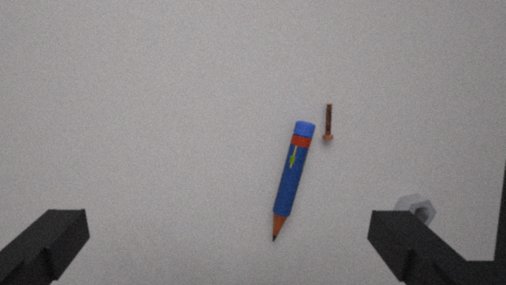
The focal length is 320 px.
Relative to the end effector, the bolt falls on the right.
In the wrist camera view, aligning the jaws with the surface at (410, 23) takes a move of 118 mm right and 77 mm up.
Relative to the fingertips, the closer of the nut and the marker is the marker.
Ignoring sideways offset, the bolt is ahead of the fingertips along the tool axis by 110 mm.
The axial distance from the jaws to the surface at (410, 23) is 125 mm.
